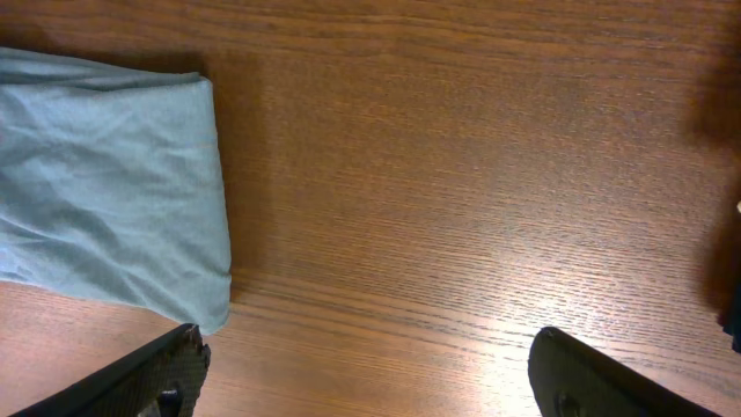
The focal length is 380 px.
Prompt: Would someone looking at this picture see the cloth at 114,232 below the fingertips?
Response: No.

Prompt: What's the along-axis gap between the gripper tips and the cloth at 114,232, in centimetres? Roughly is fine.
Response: That'd be 12 cm.

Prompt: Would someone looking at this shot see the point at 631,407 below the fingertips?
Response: Yes.

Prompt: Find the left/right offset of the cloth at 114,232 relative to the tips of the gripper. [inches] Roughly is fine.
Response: Approximately 6 in left.

